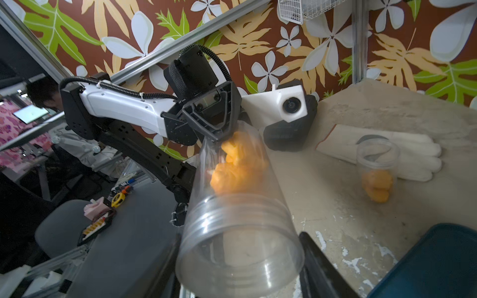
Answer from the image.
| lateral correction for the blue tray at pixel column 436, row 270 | right |
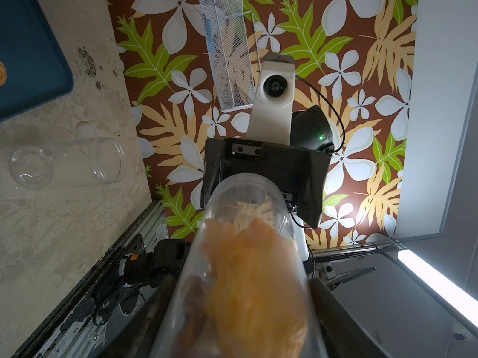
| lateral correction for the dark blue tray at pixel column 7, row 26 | left |
